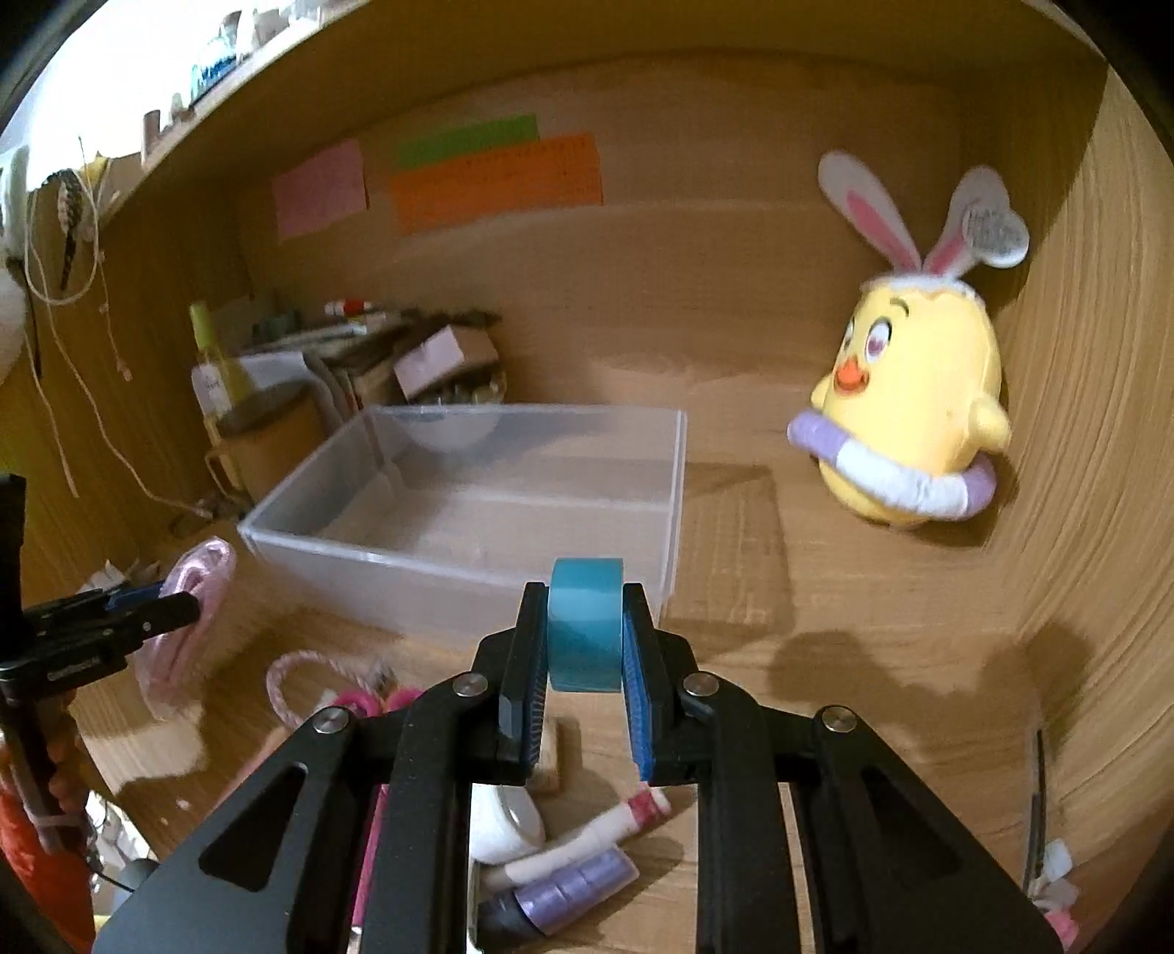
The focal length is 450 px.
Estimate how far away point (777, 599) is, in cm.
24.7
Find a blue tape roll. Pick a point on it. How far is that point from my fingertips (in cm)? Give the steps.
Where the fingertips would meet: pixel (581, 613), depth ≈ 12.9 cm
Blue tape roll: pixel (585, 632), depth ≈ 10.7 cm
Forward = object depth - fingertip depth = 10.7 - 12.9 = -2.2 cm
Right of the fingertips ≈ 0.1 cm
Down from the fingertips ≈ -0.1 cm
Straight-line distance = sqrt(forward^2 + right^2 + down^2) = sqrt((-2.2)^2 + 0.1^2 + (-0.1)^2) = 2.2 cm
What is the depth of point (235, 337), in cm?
37.6
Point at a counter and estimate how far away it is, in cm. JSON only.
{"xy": [844, 661], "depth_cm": 20.3}
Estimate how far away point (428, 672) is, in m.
0.231
